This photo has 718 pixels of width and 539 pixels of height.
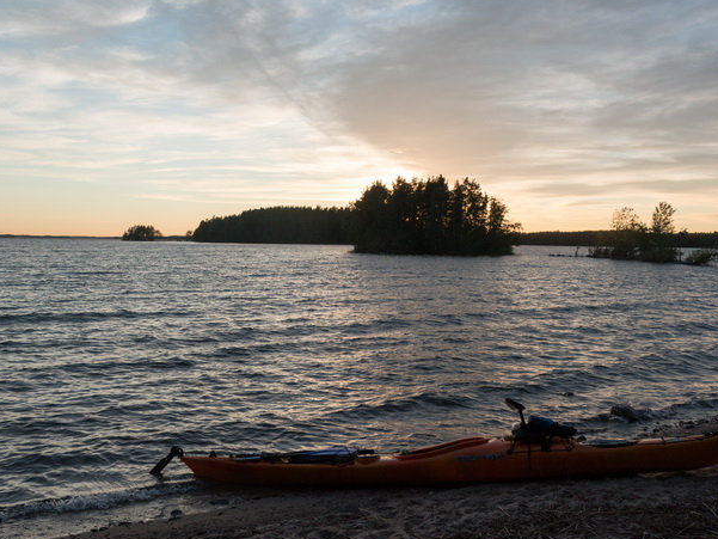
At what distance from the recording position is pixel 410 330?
24.0 m

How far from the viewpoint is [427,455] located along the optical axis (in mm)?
8618

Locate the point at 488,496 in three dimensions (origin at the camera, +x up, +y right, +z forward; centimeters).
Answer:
(-319, 181, 793)

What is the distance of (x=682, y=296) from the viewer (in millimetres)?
39805

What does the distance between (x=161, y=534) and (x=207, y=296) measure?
1173 inches

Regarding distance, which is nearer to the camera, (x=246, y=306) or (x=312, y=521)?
(x=312, y=521)

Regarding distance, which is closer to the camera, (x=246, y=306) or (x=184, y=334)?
(x=184, y=334)

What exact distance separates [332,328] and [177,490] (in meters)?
15.7

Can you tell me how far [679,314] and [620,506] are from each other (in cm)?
2671

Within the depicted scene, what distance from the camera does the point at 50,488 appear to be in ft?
27.8

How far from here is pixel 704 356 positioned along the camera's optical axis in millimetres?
19527

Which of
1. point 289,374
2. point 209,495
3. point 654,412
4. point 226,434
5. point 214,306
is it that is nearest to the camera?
point 209,495

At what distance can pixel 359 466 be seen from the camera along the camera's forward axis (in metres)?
8.51

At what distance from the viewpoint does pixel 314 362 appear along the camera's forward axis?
57.3ft

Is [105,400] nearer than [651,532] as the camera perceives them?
No

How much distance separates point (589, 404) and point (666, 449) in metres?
5.26

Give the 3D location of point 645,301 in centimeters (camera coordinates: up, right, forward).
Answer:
(-206, 1833, 3614)

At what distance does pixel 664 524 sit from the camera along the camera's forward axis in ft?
21.0

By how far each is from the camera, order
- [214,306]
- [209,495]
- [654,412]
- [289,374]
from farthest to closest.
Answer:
[214,306] > [289,374] > [654,412] > [209,495]

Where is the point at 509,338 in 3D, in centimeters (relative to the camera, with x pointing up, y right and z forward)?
(-276, 598, 2233)

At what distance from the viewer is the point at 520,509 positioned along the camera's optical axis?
23.7 ft

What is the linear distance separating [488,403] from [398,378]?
9.72ft

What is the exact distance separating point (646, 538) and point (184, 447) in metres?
7.64
